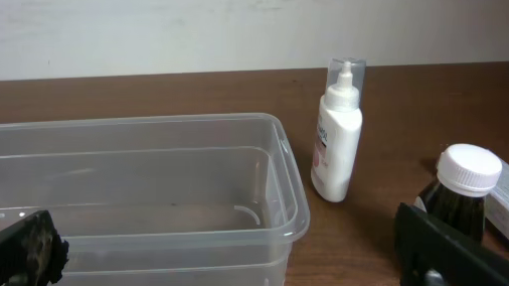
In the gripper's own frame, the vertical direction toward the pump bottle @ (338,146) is down.
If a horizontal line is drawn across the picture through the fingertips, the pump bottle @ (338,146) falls above it.
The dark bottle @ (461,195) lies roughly 193 millimeters from the fingertips.
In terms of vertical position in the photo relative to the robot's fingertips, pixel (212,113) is further up.
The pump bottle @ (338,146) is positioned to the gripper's right.
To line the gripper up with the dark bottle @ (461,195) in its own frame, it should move 157 millimeters to the right and 63 millimeters down.
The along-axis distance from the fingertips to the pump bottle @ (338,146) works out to 179 millimeters.
